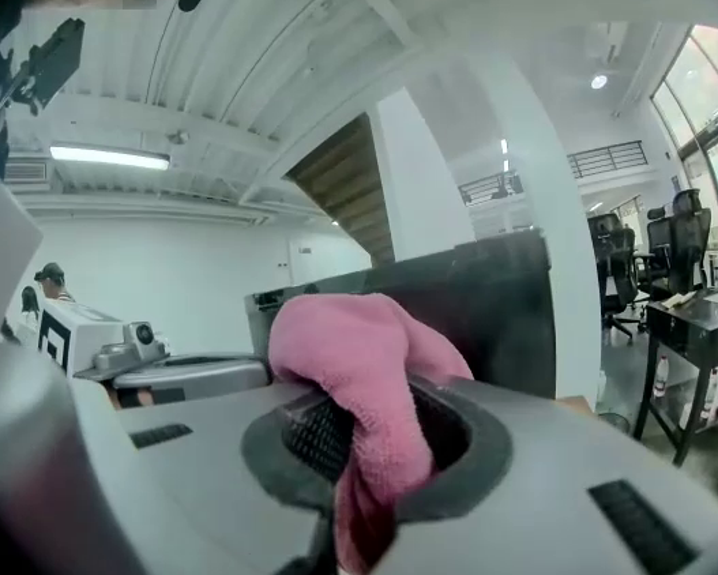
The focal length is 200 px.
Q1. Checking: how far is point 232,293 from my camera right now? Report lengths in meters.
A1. 2.98 m

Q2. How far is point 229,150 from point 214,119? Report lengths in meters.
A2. 0.49 m

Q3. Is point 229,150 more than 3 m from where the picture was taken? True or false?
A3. false

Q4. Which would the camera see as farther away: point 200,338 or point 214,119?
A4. point 200,338

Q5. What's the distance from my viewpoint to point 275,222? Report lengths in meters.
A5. 3.66 m

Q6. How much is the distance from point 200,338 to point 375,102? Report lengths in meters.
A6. 3.48 m

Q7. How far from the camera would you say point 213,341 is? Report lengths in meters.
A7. 2.68 m

